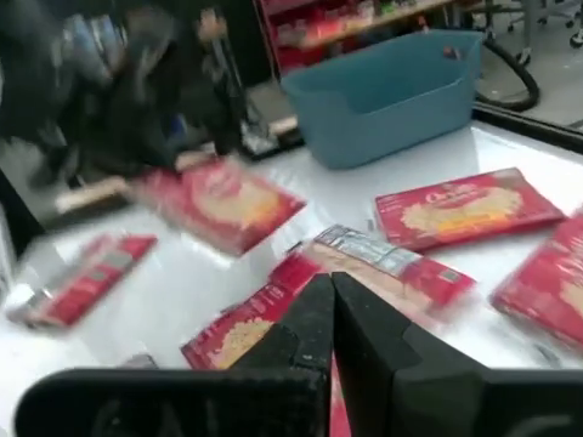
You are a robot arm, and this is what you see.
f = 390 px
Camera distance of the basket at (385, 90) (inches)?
27.2

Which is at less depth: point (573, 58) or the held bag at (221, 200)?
held bag at (221, 200)

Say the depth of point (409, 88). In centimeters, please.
69.1

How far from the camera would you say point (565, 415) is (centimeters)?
3.6

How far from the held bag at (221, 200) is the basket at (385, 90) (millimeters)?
480

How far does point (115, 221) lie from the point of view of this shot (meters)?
0.566

